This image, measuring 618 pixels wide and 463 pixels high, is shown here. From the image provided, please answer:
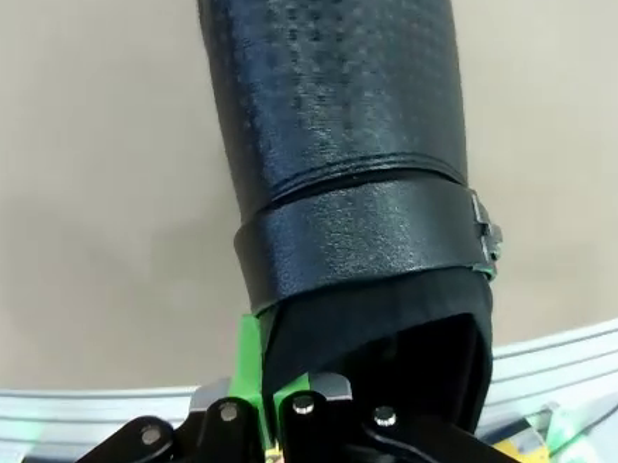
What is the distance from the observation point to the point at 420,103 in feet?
0.40

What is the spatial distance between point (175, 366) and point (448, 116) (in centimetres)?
22.4

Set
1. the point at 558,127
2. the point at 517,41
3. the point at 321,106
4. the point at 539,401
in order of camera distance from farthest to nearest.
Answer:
1. the point at 539,401
2. the point at 558,127
3. the point at 517,41
4. the point at 321,106

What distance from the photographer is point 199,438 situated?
0.10 m

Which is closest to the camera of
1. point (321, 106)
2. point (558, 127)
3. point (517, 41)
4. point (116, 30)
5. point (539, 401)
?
point (321, 106)

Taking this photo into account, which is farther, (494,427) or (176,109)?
(494,427)

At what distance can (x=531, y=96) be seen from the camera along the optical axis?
0.865 ft

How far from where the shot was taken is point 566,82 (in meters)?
0.26

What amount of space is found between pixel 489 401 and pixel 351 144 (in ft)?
1.56

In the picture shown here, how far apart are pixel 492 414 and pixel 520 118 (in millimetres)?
368

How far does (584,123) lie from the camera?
0.27 m

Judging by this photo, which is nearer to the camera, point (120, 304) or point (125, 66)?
point (125, 66)

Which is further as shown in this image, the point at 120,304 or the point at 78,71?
the point at 120,304

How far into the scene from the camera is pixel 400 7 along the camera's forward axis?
0.12 metres

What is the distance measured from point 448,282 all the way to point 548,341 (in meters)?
0.45

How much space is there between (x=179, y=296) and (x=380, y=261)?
187 millimetres

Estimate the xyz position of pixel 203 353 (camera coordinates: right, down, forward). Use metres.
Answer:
(-0.060, 0.071, 0.287)

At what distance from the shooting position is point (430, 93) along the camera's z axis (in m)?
0.12

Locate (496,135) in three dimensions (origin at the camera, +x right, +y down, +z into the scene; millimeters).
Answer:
(105, -52, 269)

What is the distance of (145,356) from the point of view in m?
0.28

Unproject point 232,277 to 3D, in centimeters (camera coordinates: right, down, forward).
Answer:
(-4.1, 2.5, 27.4)

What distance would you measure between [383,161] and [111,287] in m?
0.20

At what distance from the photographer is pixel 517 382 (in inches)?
19.84
